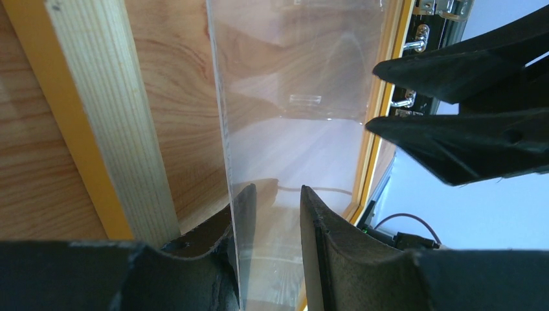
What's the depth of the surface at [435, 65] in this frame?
Approximately 7.5 inches.

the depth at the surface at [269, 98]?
6.0 inches, roughly.

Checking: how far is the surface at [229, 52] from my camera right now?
Roughly 4.5 inches.

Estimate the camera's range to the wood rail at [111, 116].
Maybe 2.4 inches.

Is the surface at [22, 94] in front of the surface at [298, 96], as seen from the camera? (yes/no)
Yes

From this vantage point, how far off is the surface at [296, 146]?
It's about 7.8 inches away.

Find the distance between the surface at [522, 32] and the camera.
The camera is 6.4 inches from the surface at [522, 32].

